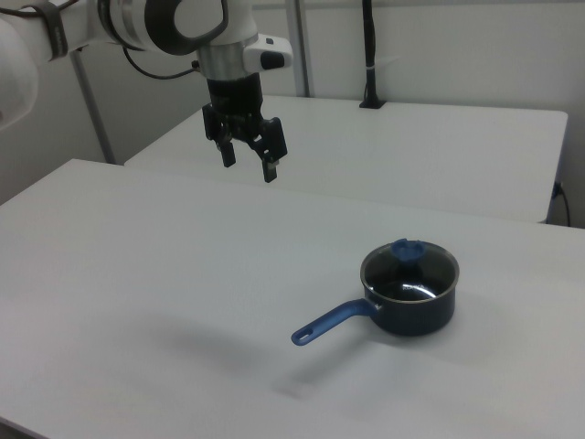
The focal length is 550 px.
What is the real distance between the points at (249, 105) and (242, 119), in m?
0.031
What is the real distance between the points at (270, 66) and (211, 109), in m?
0.143
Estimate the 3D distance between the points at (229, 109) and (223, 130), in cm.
6.7
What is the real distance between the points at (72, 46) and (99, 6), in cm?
5.8
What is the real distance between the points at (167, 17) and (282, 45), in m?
0.181
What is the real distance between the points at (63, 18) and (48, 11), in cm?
1.8
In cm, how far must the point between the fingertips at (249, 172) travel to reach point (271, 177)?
5.7
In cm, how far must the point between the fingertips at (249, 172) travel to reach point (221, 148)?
5.9
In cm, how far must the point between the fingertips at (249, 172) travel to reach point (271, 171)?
6.1
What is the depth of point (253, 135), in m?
0.813
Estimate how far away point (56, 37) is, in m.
0.653
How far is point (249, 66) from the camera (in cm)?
74.2
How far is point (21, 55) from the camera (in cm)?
53.0
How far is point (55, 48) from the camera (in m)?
0.657
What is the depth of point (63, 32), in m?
0.660
